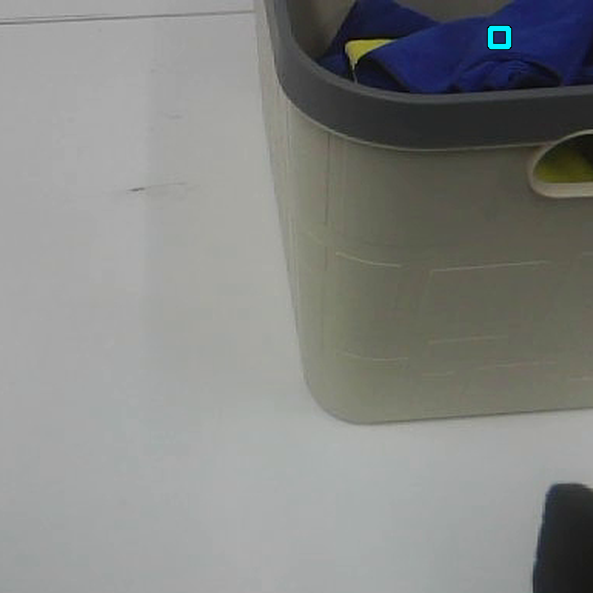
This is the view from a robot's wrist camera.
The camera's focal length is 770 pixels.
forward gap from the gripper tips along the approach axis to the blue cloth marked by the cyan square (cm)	34
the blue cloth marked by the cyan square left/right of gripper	right
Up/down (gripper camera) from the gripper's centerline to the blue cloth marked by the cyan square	up
